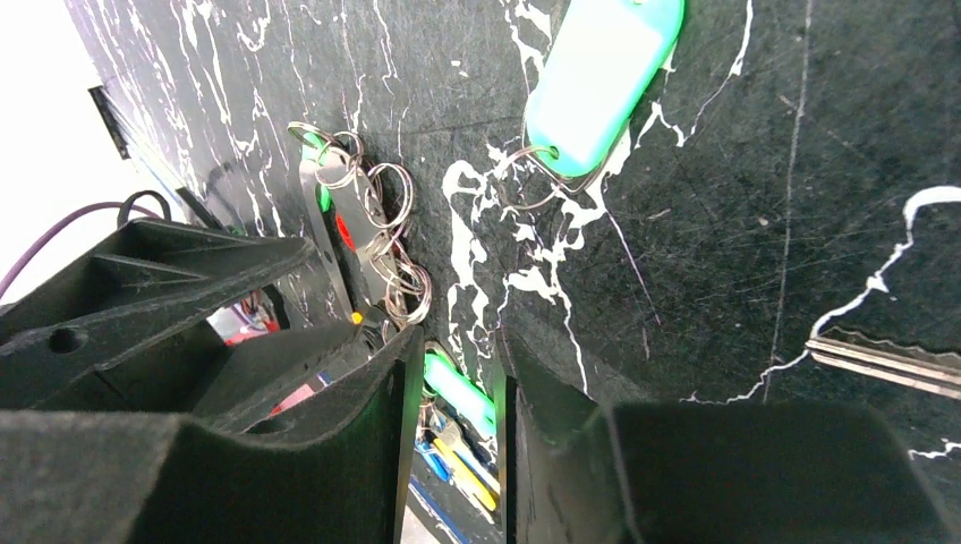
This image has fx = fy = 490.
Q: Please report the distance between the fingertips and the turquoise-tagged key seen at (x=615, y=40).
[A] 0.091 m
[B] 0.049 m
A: [A]
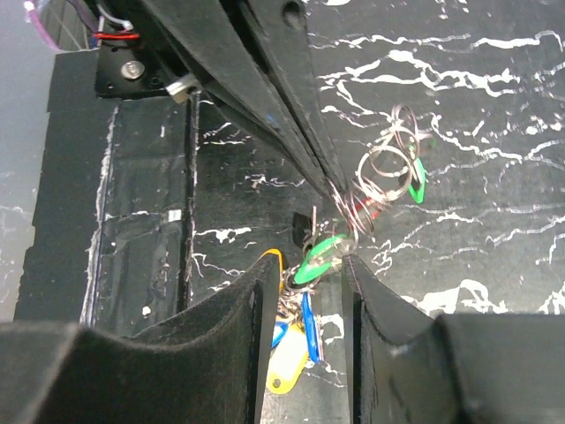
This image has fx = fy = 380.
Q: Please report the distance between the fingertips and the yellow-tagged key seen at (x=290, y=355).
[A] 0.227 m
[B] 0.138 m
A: [B]
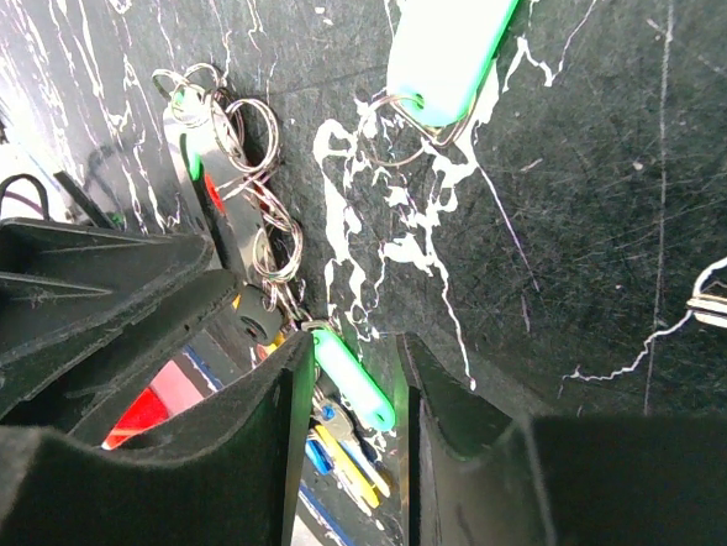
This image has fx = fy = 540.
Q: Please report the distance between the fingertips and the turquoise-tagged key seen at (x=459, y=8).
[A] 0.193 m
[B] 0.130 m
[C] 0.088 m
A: [C]
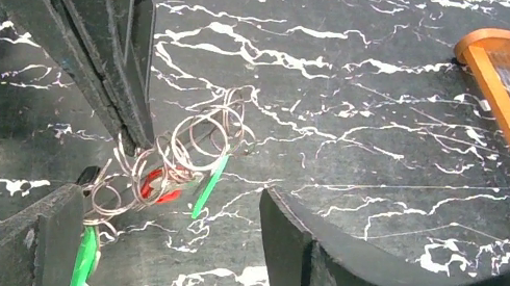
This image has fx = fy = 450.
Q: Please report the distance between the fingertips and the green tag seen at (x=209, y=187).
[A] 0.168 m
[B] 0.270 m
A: [A]
